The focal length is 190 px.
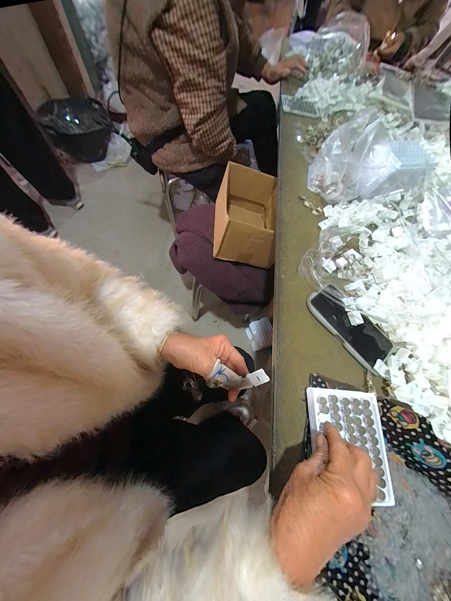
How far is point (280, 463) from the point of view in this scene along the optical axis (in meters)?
0.275

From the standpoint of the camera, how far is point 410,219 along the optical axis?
19.90 inches

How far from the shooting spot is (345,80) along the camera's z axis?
0.718 metres

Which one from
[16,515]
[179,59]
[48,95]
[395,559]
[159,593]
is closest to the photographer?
[16,515]

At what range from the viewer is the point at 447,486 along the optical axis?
0.263 m

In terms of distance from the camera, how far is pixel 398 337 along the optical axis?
348 millimetres

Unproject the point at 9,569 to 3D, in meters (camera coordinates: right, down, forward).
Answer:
(-0.158, 0.197, 0.140)

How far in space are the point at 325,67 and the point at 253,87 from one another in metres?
0.292

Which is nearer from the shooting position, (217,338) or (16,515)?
(16,515)

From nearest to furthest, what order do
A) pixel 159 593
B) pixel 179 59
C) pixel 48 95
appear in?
1. pixel 159 593
2. pixel 179 59
3. pixel 48 95

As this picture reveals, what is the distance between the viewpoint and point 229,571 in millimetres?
167

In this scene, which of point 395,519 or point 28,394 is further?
point 395,519

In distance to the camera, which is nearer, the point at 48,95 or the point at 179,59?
the point at 179,59

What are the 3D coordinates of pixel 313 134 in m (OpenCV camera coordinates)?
(0.276, -0.524, 0.602)

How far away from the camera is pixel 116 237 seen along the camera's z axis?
1.312 meters

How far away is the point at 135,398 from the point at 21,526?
0.455 ft

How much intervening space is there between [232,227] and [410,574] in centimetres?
62.9

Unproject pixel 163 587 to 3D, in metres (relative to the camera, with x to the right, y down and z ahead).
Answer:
(-0.058, 0.271, 0.180)

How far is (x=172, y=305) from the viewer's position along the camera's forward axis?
329mm

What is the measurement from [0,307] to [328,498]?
0.320 m

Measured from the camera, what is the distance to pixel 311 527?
0.572ft

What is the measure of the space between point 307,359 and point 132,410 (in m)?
0.302

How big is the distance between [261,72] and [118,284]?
43.70 inches
